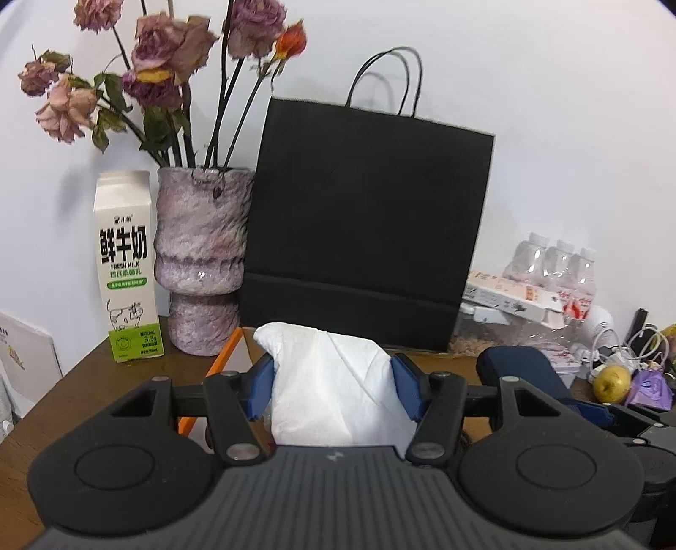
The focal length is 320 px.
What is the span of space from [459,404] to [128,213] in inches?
14.11

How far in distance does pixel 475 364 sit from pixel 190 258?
357mm

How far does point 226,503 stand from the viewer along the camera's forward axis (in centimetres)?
4.2

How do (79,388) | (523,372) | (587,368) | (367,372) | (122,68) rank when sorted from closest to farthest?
(367,372)
(523,372)
(79,388)
(122,68)
(587,368)

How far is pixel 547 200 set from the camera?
1.373ft

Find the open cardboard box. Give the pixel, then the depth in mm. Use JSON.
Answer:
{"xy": [225, 353], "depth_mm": 288}

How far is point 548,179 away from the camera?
1.336 feet

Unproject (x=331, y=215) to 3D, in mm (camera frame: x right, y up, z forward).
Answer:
(-5, 71, 332)

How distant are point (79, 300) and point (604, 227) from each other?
1.050m

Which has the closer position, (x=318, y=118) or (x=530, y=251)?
(x=318, y=118)

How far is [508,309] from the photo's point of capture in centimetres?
34.6

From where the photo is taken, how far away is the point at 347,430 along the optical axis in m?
0.119

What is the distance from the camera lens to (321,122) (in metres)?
0.304

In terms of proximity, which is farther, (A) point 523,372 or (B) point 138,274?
(B) point 138,274

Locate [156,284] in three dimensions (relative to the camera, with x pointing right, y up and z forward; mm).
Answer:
(-241, -2, 377)

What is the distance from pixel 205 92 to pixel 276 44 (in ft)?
0.900

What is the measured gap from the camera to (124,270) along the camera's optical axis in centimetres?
30.7

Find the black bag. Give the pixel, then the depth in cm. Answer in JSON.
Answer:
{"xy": [367, 228], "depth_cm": 33.4}

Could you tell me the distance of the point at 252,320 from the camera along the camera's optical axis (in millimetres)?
366

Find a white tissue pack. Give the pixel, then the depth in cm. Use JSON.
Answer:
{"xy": [327, 380], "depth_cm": 13.2}

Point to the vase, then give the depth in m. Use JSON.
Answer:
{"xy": [200, 253], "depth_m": 0.329}
